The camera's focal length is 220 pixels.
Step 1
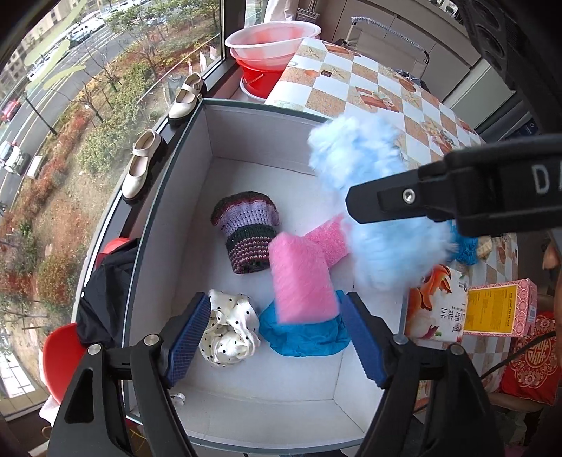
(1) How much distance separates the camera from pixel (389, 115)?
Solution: Approx. 13.0 inches.
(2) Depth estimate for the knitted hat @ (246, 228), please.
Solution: Approx. 7.5 inches.
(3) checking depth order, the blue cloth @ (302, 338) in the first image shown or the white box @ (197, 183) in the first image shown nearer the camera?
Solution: The blue cloth.
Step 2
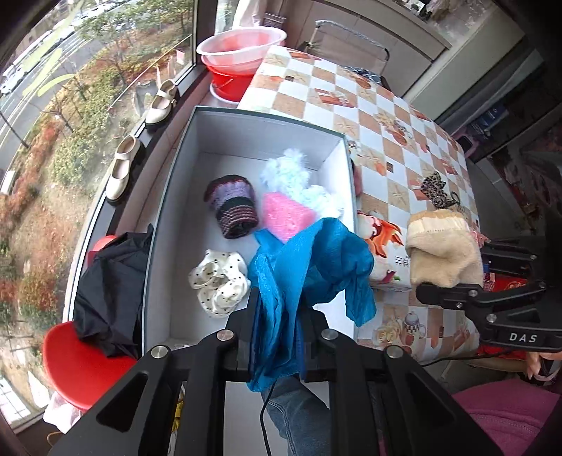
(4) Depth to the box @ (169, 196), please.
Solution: Approx. 7.6 inches.
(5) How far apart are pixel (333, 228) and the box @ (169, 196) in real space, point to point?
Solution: Approx. 6.4 inches.
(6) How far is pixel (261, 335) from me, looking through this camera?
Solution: Approx. 3.6 inches.
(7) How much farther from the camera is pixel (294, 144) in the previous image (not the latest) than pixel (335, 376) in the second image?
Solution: 6.1 inches.
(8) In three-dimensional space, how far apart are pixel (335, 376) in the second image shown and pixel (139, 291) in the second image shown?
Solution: Approx. 17.2 inches.
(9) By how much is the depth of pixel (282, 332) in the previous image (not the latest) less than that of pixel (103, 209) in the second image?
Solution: 14.9 inches.
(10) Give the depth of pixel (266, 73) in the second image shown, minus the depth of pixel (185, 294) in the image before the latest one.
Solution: 7.1 inches.
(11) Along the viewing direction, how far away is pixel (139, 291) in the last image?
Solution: Approx. 14.6 inches.
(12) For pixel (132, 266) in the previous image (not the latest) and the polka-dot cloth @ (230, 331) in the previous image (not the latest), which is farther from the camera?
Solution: Pixel (132, 266) in the previous image (not the latest).
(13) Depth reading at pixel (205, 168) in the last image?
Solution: Approx. 11.8 inches.
